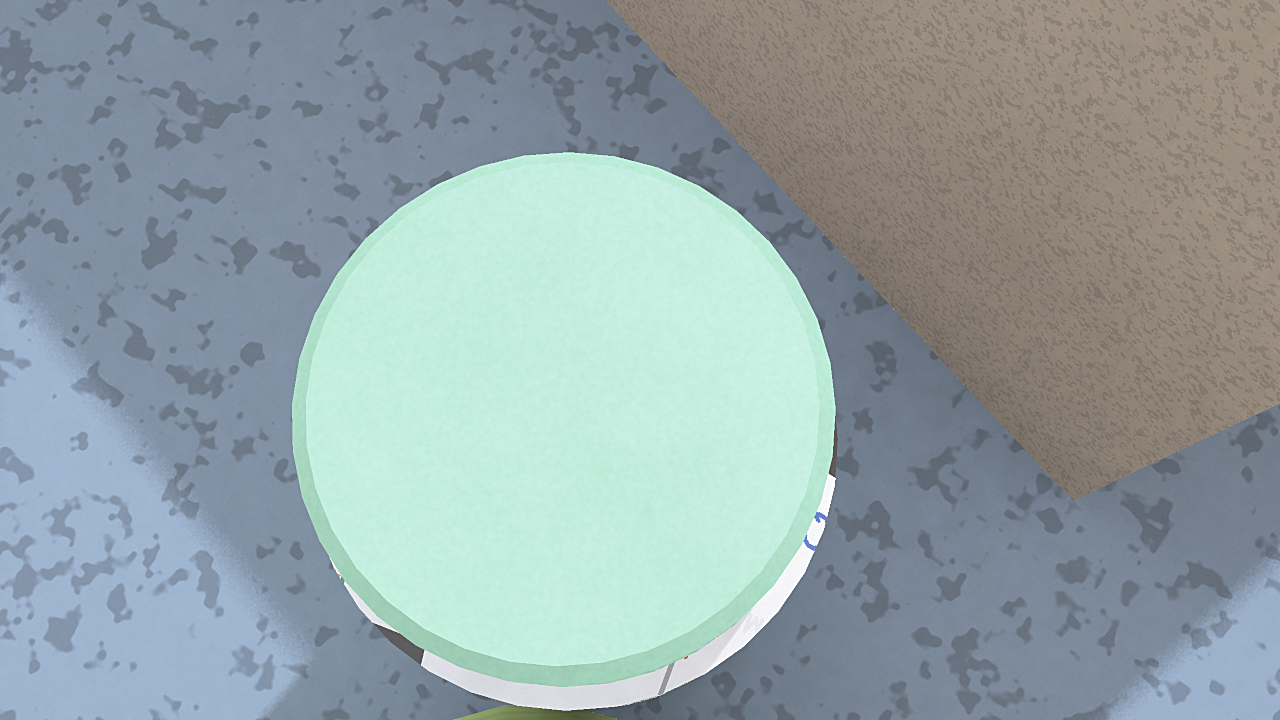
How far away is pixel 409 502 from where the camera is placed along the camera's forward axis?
15.1 centimetres

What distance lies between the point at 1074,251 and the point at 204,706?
0.20 meters

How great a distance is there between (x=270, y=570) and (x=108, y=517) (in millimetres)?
37

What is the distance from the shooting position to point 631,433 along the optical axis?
0.500 ft

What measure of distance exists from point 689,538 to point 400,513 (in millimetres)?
31

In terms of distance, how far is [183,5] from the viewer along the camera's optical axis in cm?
33.0

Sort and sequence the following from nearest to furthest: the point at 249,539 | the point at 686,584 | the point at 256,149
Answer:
the point at 686,584 → the point at 249,539 → the point at 256,149

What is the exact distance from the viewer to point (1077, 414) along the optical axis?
10.48 inches

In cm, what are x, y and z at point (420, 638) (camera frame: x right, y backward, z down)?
(-2.3, -14.8, 3.0)

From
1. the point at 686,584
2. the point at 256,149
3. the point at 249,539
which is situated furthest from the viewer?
the point at 256,149

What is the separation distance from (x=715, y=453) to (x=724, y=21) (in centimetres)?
14.8

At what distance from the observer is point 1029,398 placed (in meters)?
0.28

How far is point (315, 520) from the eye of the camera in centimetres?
15.2

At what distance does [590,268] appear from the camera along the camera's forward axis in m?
0.16

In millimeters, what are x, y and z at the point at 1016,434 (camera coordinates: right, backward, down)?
(81, -301, 16)

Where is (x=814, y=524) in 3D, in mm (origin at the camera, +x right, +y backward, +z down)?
(21, -169, 20)

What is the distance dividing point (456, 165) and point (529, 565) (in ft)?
0.61

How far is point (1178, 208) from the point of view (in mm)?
189

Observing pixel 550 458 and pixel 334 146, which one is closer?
pixel 550 458

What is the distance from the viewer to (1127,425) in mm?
251

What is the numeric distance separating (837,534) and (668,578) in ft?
0.51
